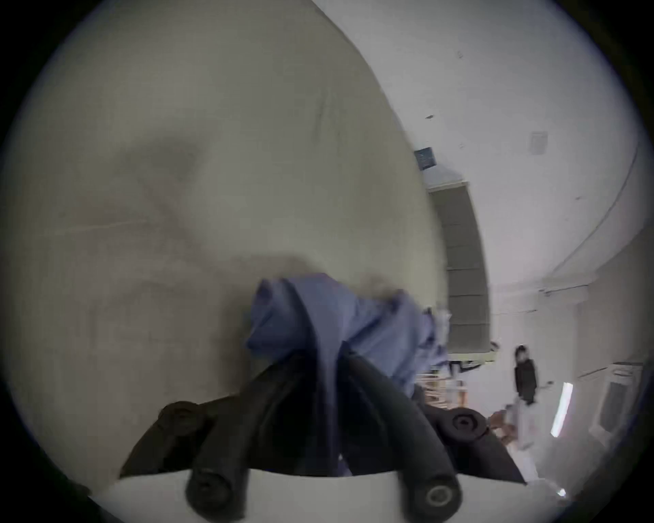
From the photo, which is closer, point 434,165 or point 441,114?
point 441,114

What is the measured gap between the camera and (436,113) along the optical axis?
73.8cm

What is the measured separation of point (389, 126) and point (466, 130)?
767mm

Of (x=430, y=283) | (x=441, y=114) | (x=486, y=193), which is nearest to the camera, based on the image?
(x=430, y=283)

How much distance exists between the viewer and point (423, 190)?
887 mm

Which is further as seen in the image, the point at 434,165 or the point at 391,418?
the point at 434,165

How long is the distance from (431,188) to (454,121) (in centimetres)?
57.5

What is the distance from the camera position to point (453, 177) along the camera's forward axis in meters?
1.143

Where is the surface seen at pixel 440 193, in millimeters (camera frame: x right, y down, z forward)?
(822, -498, 1195)

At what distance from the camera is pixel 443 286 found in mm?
972

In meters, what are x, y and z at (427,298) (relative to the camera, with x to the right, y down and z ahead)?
(0.326, 0.117, 0.571)

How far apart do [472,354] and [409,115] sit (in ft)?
4.400

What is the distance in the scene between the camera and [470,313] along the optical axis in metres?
0.844

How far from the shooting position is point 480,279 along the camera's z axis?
2.855 feet

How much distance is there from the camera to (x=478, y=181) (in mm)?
1104

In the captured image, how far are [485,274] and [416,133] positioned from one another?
916 mm

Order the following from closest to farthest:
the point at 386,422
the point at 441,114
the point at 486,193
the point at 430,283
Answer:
the point at 386,422, the point at 430,283, the point at 441,114, the point at 486,193

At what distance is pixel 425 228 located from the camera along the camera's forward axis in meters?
0.665

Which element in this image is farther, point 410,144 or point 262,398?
point 410,144

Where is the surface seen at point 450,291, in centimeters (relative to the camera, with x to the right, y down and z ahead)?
(70.0, 16.8, 95.1)

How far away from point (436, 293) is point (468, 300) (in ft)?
1.062

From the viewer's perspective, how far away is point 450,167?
3.492 ft

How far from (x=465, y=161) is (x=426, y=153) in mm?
305
